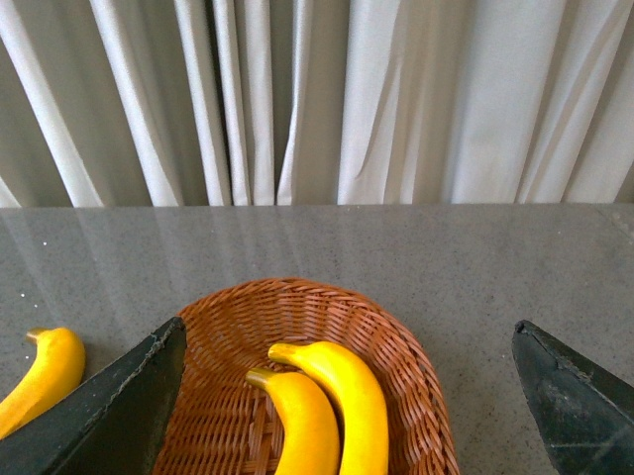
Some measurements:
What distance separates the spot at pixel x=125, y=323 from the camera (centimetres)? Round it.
The depth is 43 centimetres.
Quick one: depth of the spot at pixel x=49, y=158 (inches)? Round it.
It's roughly 25 inches from the lens.
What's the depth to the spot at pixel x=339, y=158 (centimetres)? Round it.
Roughly 62 centimetres.
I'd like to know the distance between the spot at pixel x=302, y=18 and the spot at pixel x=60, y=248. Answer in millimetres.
456 millimetres
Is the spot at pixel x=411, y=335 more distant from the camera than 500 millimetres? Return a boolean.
False
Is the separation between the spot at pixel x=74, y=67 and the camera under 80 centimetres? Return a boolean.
True
